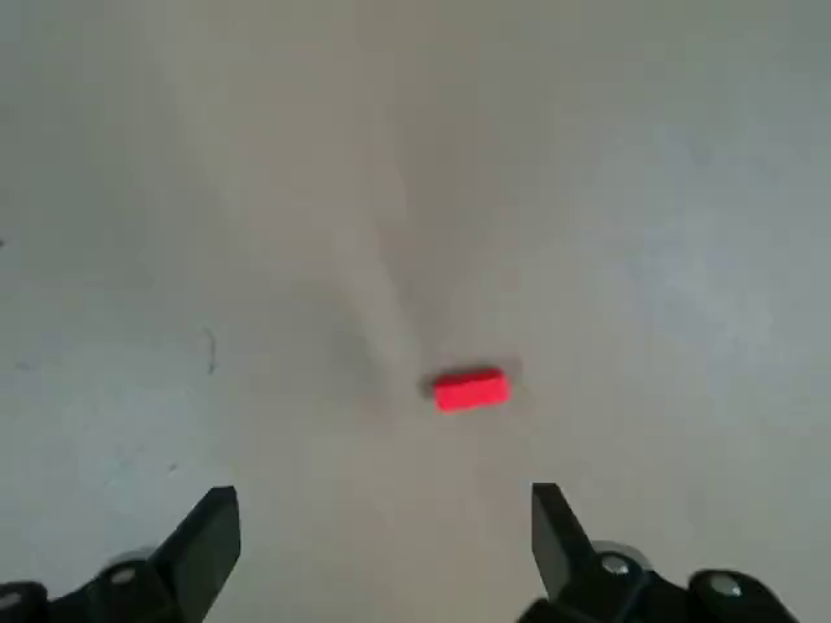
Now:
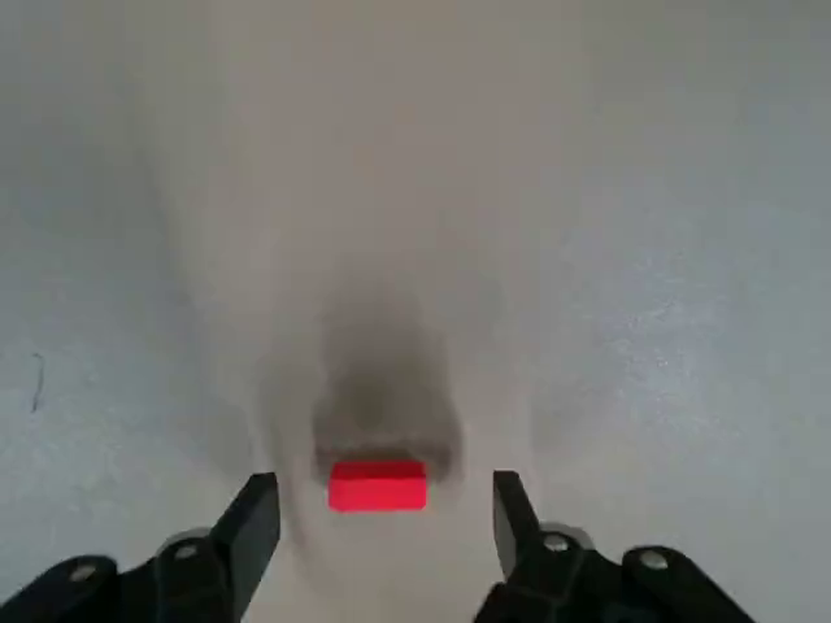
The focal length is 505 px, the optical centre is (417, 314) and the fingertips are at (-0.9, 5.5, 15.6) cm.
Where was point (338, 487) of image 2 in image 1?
[441, 393]
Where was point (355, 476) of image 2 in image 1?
[451, 385]
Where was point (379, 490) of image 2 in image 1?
[473, 391]
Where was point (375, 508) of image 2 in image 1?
[472, 404]
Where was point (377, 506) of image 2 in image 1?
[473, 403]
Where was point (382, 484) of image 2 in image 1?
[474, 387]
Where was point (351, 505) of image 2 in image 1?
[452, 405]
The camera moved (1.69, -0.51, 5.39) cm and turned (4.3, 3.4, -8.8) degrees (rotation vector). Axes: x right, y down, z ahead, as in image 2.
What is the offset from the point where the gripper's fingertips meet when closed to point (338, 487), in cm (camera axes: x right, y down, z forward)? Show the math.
Match in image 1: (441, 393)
Lens distortion: small
With the camera's turn undone = (441, 393) rotated by (-4.3, -3.4, 8.8) degrees = (396, 433)
Disparity in x = 396 - 338 = 58 px
Pixels from centre = 396 - 417 = -21 px
Depth = (focal length · move right - pixels from centre · move ahead) / disparity = (505 · 1.69 - (-21) · 5.39) / 58 = (853.45 - (-113.19)) / 58 = 966.64 / 58 = 16.7 cm
Right of the camera = (x - centre x) · depth / focal length = (338 - 417) · 16.7 / 505 = -2.6 cm
Down from the camera = (y - centre y) · depth / focal length = (487 - 314) · 16.7 / 505 = 5.7 cm
From the fingertips = (right, down, depth) - fingertips = (-2.6, 5.7, 16.7) - (-0.9, 5.5, 15.6) = (-1.7, 0.2, 1.1) cm
If I closed now, would that point be between the fingertips? maybe
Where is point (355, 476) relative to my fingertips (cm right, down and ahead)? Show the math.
Match in image 1: (451, 385)
Lens distortion: small
With the camera's turn undone = (451, 385) rotated by (-4.3, -3.4, 8.8) degrees = (407, 426)
Disparity in x = 407 - 355 = 52 px
Pixels from centre = 407 - 417 = -10 px
Depth = (focal length · move right - pixels from centre · move ahead) / disparity = (505 · 1.69 - (-10) · 5.39) / 52 = (853.45 - (-53.9)) / 52 = 907.35 / 52 = 17.4 cm
Right of the camera = (x - centre x) · depth / focal length = (355 - 417) · 17.4 / 505 = -2.1 cm
Down from the camera = (y - centre y) · depth / focal length = (476 - 314) · 17.4 / 505 = 5.6 cm
From the fingertips = (right, down, depth) - fingertips = (-2.1, 5.6, 17.4) - (-0.9, 5.5, 15.6) = (-1.2, 0.1, 1.8) cm
If I closed now, would that point be between the fingertips? no
